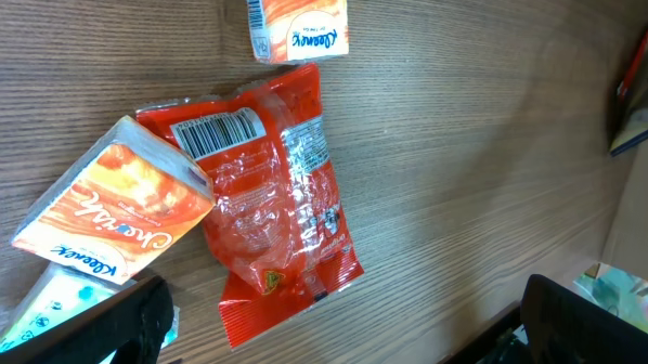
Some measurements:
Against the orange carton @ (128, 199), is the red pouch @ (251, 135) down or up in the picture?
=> up
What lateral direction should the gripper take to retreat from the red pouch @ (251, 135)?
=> right
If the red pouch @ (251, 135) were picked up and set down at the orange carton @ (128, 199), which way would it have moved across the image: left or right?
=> left
